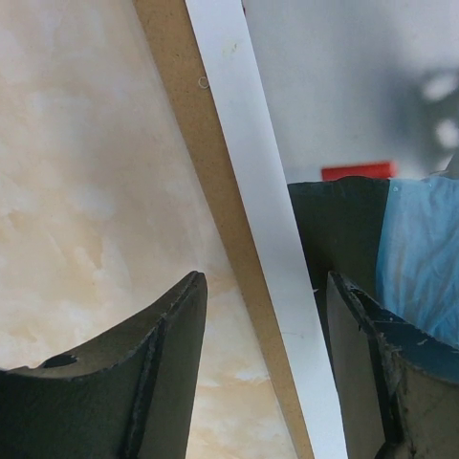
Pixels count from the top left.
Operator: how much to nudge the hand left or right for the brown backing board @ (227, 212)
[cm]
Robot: Should be 1.4 cm to the left.
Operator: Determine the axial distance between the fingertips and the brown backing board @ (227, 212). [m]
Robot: About 0.018 m, forward only.
